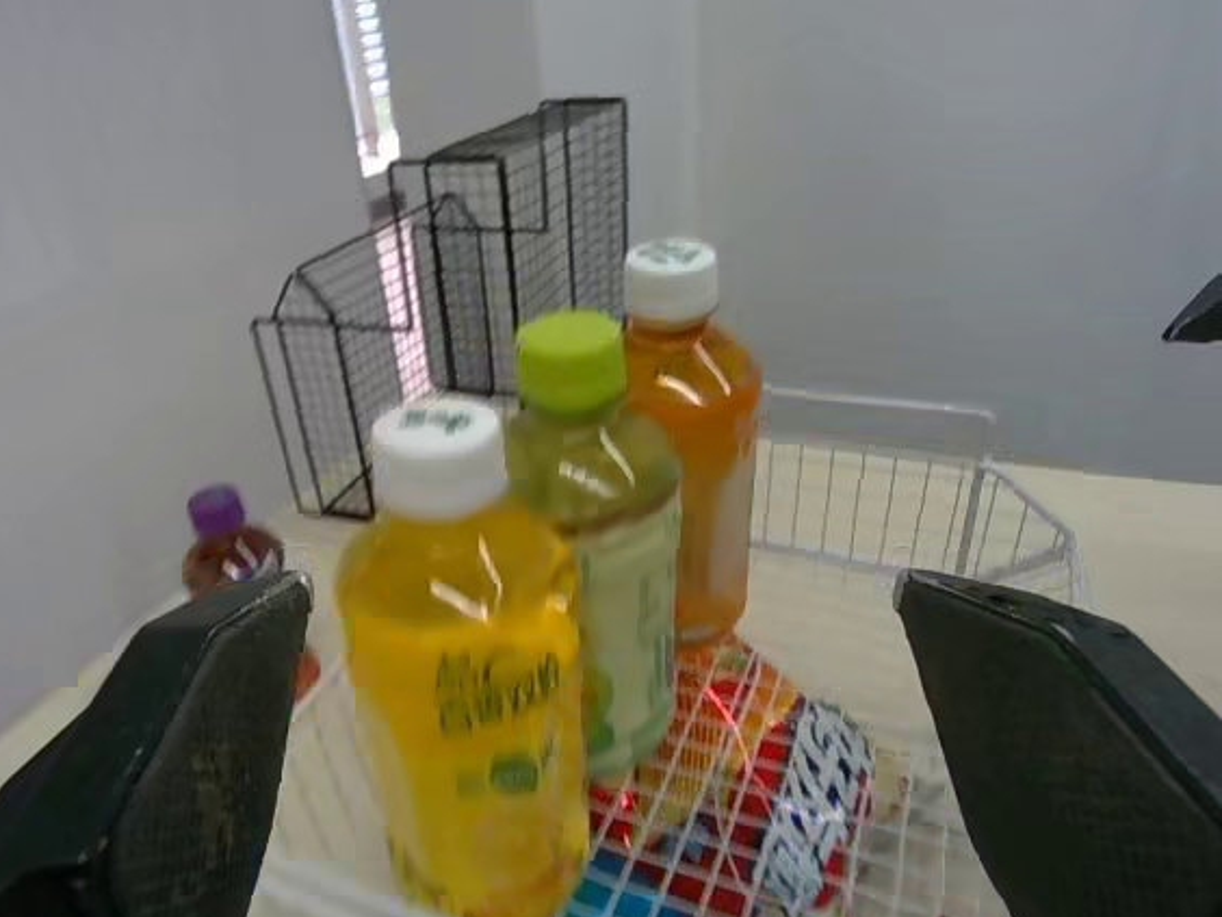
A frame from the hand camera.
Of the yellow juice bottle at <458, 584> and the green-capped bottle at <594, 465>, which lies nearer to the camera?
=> yellow juice bottle
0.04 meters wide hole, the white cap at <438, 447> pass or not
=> yes
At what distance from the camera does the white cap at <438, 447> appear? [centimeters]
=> 18.8
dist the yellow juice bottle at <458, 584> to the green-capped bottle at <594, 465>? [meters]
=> 0.062
